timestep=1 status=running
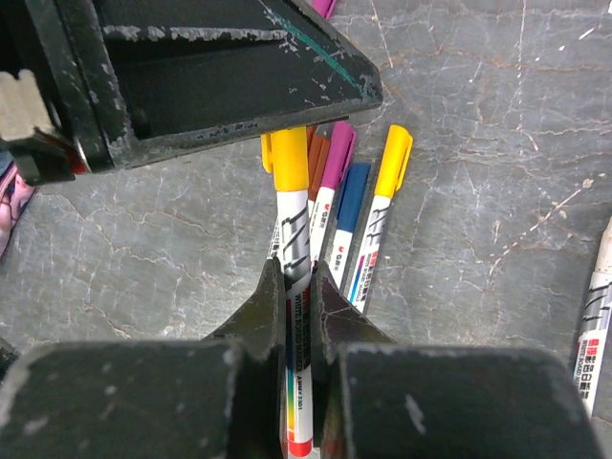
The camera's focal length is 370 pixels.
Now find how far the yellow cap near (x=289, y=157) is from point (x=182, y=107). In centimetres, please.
about 3.4 cm

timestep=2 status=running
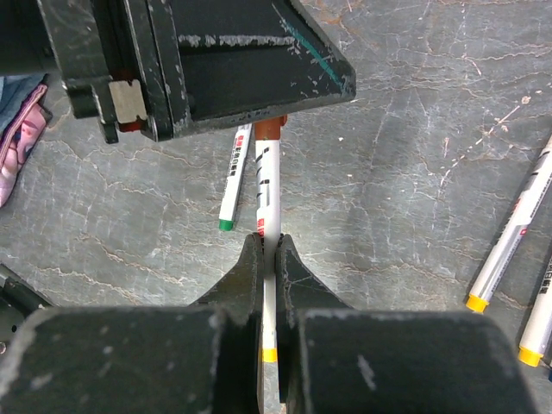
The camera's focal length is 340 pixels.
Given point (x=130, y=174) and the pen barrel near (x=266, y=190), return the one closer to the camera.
the pen barrel near (x=266, y=190)

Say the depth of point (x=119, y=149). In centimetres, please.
about 28.4 cm

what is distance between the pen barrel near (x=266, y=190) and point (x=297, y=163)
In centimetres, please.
about 10.5 cm

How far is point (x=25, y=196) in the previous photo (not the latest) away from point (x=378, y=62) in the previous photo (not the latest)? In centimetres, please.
about 29.5 cm

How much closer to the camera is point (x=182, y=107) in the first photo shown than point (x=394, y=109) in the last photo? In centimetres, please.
13.5 cm

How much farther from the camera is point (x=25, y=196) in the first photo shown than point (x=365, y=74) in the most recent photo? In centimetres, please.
7.6 cm

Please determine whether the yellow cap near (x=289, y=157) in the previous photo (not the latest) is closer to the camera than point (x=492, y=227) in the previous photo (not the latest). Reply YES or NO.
YES

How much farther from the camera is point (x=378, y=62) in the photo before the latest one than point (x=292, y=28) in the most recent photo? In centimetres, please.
11.5 cm

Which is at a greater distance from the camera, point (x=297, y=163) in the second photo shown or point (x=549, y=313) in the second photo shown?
point (x=297, y=163) in the second photo shown

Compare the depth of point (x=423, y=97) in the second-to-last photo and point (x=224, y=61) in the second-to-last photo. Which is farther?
point (x=423, y=97) in the second-to-last photo

